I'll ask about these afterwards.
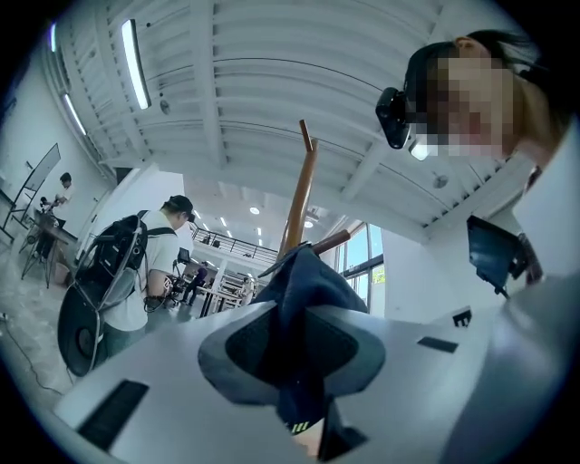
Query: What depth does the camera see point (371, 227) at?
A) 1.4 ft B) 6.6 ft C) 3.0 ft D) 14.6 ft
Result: D) 14.6 ft
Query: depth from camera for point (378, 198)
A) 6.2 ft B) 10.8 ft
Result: A) 6.2 ft
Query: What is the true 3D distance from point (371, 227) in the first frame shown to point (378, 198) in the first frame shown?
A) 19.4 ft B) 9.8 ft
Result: B) 9.8 ft
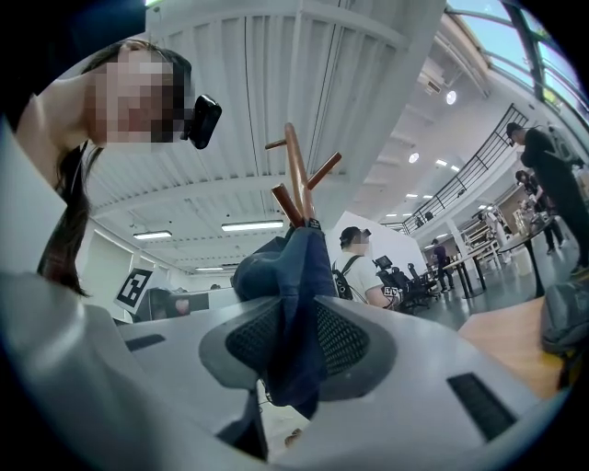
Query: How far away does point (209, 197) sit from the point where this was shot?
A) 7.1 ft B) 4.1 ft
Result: A) 7.1 ft
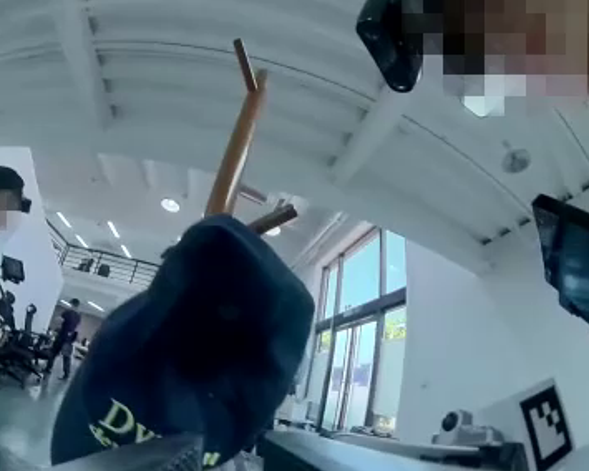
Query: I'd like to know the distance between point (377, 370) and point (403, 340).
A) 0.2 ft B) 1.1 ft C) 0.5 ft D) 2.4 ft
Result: D) 2.4 ft
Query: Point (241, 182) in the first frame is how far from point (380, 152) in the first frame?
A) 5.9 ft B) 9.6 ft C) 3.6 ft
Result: A) 5.9 ft
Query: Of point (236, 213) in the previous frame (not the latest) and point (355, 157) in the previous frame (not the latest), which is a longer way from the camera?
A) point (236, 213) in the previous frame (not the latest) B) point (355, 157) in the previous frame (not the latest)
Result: A) point (236, 213) in the previous frame (not the latest)
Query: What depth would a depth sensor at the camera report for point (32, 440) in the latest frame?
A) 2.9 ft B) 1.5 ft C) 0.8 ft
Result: A) 2.9 ft
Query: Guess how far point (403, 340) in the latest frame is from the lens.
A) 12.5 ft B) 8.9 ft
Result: A) 12.5 ft
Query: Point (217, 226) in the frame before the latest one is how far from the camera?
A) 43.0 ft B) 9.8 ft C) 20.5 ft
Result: B) 9.8 ft
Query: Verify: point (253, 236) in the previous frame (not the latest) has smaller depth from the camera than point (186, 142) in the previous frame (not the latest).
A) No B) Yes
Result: A) No
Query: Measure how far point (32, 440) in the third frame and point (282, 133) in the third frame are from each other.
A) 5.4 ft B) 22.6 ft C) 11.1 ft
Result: C) 11.1 ft
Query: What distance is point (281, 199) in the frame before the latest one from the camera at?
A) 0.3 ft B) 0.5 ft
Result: B) 0.5 ft
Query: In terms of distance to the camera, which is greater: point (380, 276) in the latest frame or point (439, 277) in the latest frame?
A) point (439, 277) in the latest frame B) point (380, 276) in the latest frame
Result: B) point (380, 276) in the latest frame
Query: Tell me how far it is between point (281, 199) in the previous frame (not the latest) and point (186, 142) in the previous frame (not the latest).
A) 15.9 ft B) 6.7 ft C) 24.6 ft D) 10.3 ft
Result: B) 6.7 ft
